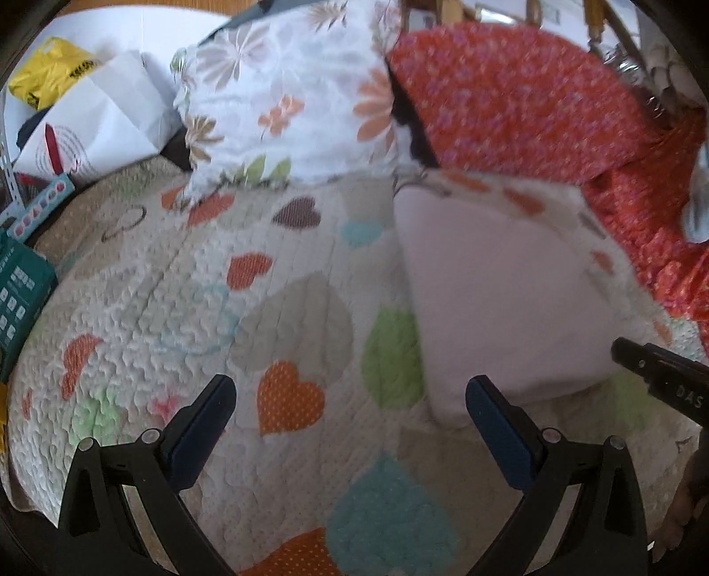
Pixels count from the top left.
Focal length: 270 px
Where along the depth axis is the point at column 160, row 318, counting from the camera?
25.2 centimetres
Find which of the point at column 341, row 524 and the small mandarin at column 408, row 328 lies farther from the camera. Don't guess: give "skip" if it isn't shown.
skip
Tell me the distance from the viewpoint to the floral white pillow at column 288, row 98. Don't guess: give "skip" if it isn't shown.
36.1 centimetres
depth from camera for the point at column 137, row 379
19.6 centimetres
